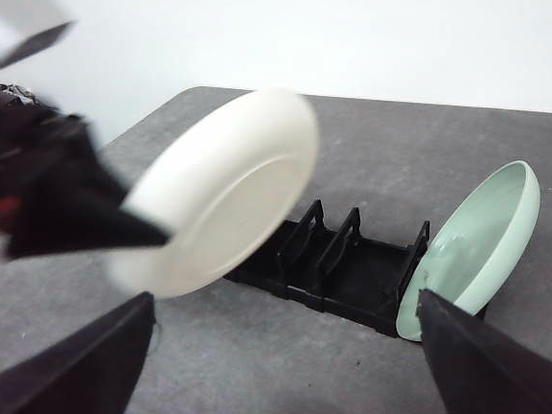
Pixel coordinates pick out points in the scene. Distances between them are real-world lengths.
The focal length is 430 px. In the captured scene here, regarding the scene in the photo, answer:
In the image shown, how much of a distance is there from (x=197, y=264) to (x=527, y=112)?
63.1 centimetres

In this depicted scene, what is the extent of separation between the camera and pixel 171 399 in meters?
0.48

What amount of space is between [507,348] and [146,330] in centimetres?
8.6

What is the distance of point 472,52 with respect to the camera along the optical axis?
70.1 cm

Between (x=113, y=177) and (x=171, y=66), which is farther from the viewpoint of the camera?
(x=171, y=66)

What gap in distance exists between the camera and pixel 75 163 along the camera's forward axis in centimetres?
25.9

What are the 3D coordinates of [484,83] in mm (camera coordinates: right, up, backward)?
(352, 208, -725)

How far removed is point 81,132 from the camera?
0.897 feet

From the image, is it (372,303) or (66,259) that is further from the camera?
(66,259)

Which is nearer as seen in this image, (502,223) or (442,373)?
(442,373)

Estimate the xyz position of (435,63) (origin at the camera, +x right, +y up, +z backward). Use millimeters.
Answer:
(278, 250, -749)

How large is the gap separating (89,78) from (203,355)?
1174mm

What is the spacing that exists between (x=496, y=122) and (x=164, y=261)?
0.62 metres

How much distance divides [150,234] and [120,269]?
4.6 centimetres

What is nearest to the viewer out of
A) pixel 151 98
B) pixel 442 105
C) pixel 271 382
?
pixel 271 382

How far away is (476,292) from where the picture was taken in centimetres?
32.6

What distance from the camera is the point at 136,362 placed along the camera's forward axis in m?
0.11

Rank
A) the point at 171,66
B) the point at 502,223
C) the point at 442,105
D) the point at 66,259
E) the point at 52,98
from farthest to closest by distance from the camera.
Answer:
the point at 52,98 → the point at 171,66 → the point at 442,105 → the point at 66,259 → the point at 502,223

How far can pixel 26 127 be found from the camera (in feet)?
0.82

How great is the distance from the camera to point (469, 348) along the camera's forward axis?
0.309 ft

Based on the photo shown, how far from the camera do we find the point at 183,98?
3.619ft

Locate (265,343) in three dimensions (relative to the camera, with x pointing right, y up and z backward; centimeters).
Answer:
(-1.1, -15.8, -50.3)

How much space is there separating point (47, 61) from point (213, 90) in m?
0.75
